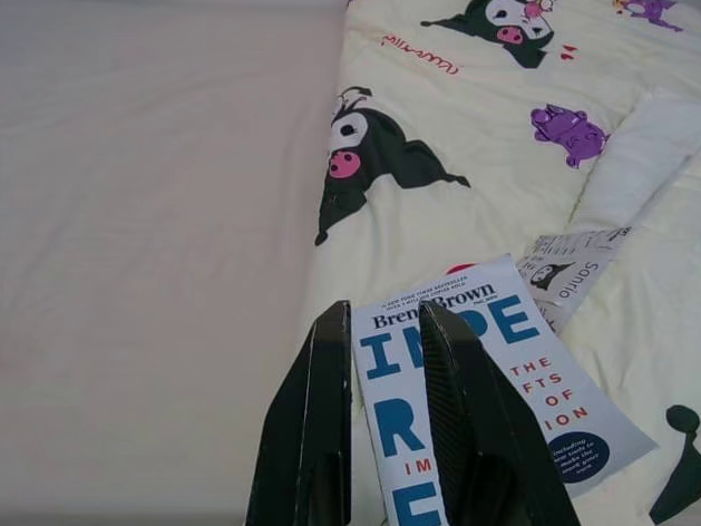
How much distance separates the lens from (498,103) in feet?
1.979

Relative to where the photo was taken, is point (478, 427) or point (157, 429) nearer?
point (478, 427)

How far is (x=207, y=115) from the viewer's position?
0.648 metres

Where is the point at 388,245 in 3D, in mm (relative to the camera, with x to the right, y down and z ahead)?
(37, -17, 444)

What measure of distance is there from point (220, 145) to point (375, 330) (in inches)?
14.54

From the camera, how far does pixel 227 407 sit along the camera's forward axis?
1.276ft

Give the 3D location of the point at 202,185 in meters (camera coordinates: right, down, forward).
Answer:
(-0.182, -0.095, 0.552)

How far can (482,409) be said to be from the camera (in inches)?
2.89

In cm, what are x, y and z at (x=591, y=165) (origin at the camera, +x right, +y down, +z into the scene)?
(28.4, -11.5, 52.8)

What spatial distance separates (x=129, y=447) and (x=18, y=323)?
0.176 m

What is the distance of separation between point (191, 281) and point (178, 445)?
163 millimetres

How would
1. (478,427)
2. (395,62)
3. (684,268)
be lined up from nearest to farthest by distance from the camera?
1. (478,427)
2. (684,268)
3. (395,62)

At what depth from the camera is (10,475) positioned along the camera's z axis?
35.7cm

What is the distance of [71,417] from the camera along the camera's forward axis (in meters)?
0.382

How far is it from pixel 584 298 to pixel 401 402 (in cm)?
16.4

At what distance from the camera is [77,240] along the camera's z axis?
49.1cm

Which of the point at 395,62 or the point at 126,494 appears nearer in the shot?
the point at 126,494

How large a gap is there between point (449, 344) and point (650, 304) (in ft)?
1.042

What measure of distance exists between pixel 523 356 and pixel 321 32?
0.700 metres

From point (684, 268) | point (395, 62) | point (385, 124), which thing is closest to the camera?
point (684, 268)

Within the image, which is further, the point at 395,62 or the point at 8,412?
the point at 395,62

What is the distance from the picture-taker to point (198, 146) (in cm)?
60.0

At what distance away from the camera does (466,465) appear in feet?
0.237
